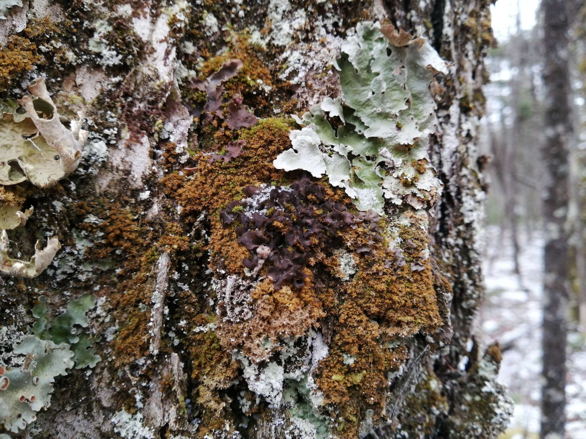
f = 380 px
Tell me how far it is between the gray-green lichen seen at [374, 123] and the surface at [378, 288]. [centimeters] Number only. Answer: 7
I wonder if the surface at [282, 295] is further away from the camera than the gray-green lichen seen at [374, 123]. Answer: nope
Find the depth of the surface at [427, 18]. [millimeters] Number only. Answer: 172
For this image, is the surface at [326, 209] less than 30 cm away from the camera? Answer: yep
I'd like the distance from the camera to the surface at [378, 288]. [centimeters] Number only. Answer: 14
